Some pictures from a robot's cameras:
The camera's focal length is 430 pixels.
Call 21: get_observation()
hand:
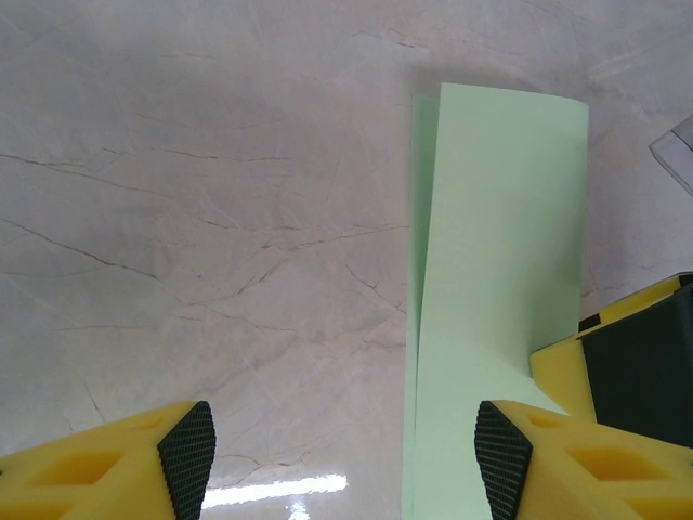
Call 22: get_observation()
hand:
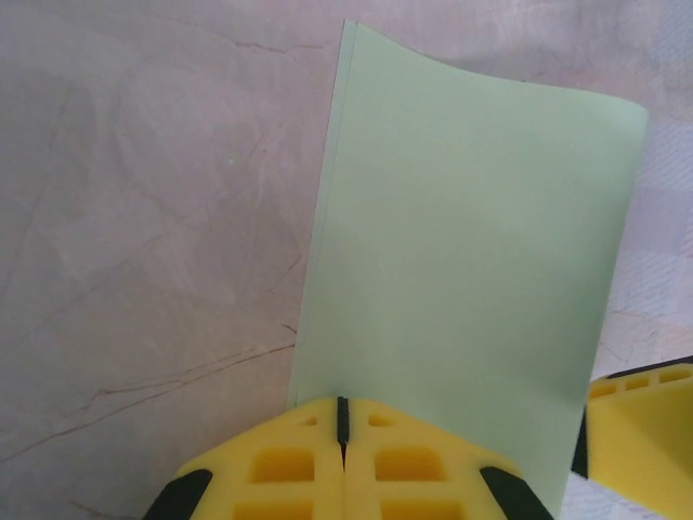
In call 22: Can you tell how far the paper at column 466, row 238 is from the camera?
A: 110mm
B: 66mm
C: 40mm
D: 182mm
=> A
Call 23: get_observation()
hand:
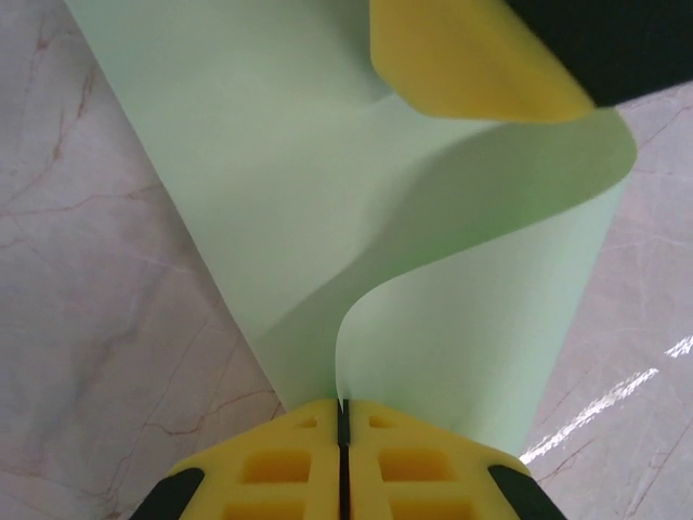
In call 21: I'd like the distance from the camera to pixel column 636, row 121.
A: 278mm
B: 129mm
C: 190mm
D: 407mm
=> A
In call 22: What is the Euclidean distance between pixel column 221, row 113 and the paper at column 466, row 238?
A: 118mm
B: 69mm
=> B
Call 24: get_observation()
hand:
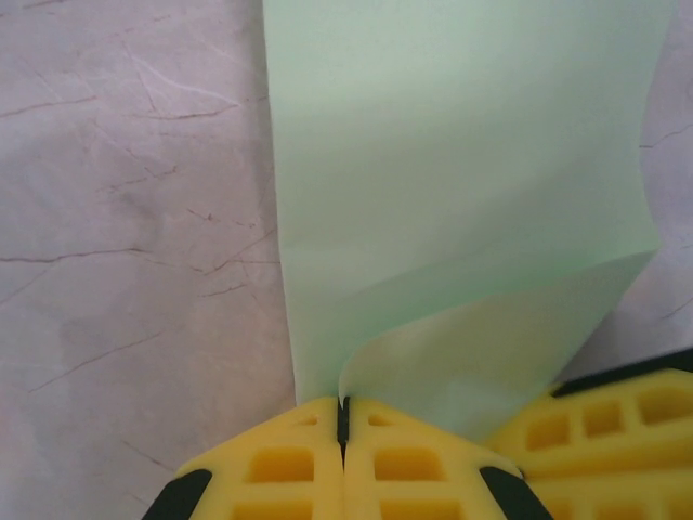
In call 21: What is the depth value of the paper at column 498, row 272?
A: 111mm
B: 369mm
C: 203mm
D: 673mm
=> C
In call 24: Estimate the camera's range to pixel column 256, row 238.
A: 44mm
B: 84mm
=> B
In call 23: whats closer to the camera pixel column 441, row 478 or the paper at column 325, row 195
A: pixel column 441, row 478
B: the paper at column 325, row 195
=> A
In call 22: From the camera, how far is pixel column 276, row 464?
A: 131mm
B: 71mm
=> B
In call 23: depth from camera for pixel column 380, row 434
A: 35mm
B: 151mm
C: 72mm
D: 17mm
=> C
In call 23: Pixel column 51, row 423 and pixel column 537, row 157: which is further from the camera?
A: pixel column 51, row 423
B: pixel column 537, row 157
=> B
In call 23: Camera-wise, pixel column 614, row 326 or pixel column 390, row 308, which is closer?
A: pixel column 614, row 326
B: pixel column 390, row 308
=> B
